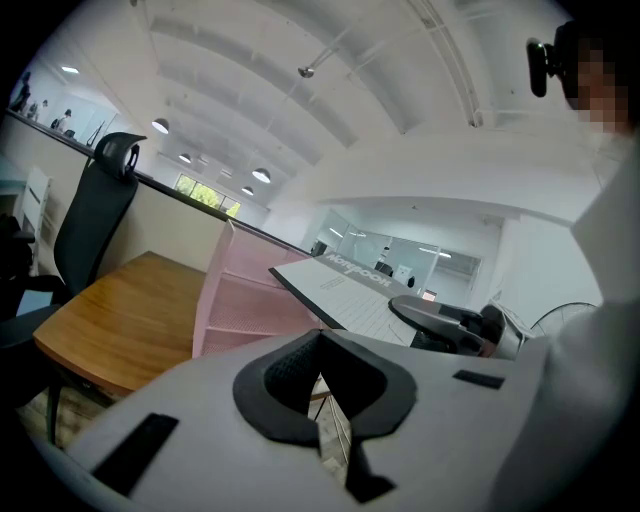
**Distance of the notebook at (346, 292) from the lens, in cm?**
17.7

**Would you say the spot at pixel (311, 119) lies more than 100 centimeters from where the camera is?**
Yes.

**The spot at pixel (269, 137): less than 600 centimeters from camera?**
Yes.

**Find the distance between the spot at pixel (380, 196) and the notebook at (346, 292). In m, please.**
2.170

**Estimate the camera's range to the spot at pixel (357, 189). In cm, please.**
238.7

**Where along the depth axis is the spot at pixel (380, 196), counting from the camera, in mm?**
1988

